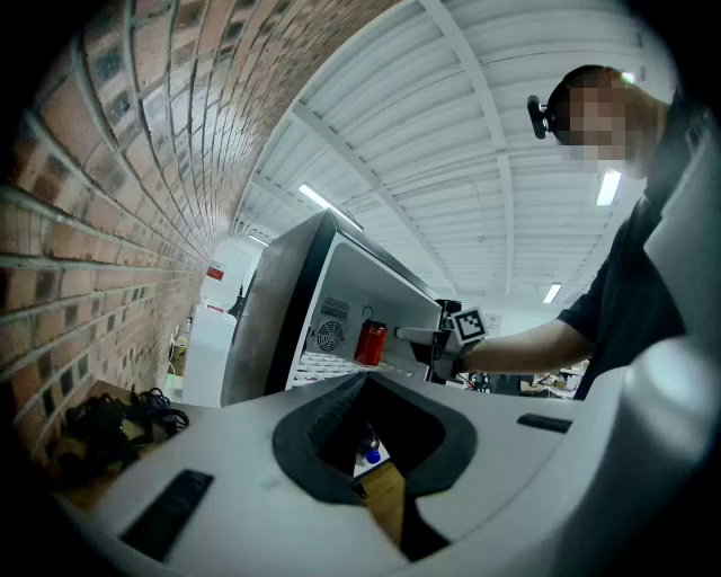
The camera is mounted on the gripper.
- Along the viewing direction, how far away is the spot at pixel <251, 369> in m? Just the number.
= 0.18
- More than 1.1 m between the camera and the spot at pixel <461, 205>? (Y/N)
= Y.
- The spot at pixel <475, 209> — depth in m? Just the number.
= 2.00
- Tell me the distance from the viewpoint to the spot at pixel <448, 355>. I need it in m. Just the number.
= 0.30
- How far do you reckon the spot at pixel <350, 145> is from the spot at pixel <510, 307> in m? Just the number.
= 4.61
